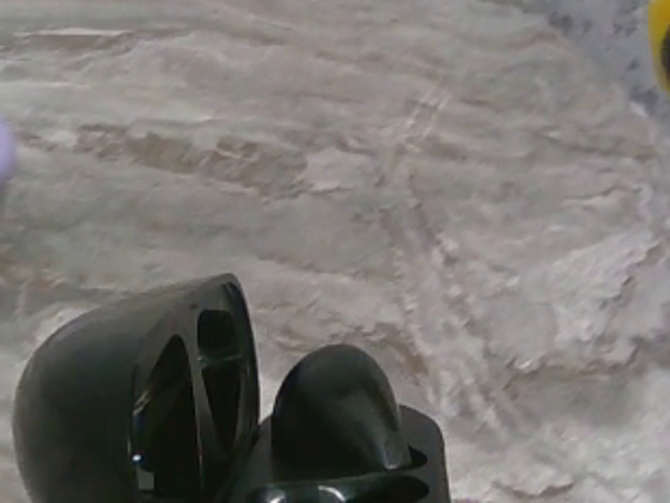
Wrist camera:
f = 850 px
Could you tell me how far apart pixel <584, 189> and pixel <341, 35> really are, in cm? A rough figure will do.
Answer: 19 cm.
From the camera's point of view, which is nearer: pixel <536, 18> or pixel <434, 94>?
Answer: Pixel <434, 94>.
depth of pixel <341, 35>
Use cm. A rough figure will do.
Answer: 58 cm.
